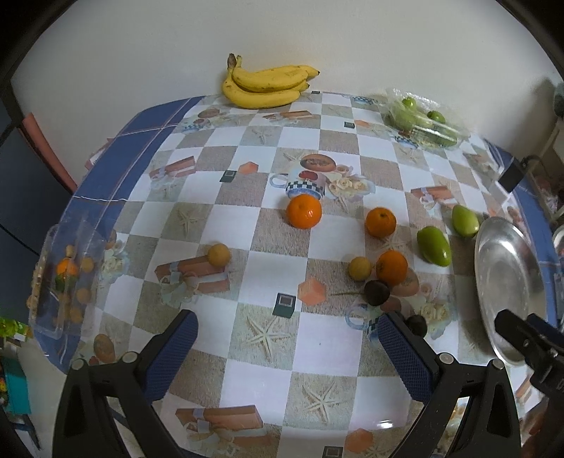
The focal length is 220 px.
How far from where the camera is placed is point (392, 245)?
0.24 m

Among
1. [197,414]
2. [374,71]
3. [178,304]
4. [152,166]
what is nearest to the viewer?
[197,414]

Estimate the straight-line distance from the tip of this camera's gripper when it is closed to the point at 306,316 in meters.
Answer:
0.09

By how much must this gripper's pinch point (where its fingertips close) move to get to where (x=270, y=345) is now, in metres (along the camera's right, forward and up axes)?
(-0.015, 0.068, -0.062)

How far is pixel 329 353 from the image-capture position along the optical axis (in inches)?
7.57

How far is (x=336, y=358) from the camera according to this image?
7.48 inches

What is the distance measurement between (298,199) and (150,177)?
0.28m

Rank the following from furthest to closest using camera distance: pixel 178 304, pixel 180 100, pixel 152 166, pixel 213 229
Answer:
pixel 180 100, pixel 152 166, pixel 213 229, pixel 178 304

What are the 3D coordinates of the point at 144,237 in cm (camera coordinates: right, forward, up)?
(-20.1, 26.1, 1.5)

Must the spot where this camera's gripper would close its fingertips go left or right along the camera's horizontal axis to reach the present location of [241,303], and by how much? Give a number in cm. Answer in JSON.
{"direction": "left", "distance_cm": 4.6}

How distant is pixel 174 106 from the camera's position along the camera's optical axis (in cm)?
44.5

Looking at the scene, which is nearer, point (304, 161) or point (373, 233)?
point (373, 233)

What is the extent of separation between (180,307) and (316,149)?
0.30 m

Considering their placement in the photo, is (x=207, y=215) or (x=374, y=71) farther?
(x=374, y=71)

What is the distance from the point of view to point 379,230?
230 mm

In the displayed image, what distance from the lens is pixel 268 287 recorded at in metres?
0.23

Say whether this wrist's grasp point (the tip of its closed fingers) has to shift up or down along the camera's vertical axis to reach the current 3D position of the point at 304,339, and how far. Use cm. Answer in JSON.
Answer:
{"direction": "down", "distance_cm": 5.5}

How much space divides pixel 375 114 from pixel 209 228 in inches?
16.13

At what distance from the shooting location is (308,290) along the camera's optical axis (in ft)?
0.73

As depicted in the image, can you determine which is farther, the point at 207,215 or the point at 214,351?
the point at 207,215

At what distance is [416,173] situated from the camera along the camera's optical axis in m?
0.29

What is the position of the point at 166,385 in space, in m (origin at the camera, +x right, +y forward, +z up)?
(-0.051, 0.067, -0.058)

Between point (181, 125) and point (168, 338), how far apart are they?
0.47 m

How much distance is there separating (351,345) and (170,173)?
14.20 inches

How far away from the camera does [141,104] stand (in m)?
0.46

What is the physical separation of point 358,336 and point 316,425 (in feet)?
0.34

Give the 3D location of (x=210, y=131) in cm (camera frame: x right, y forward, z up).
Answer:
(-14.7, 35.7, 22.5)
